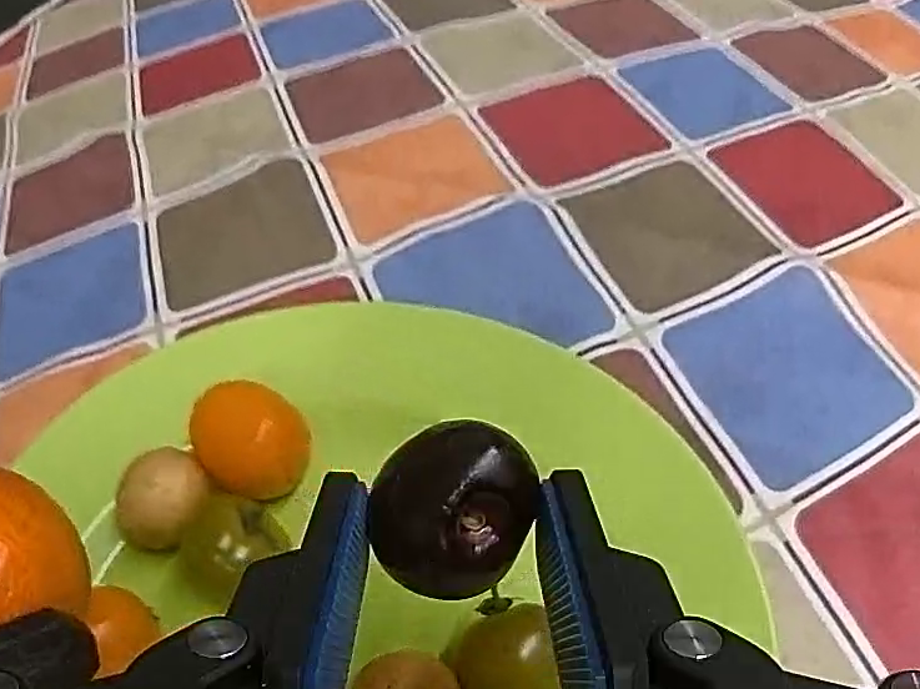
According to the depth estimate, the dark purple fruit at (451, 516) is 11 cm from the camera.
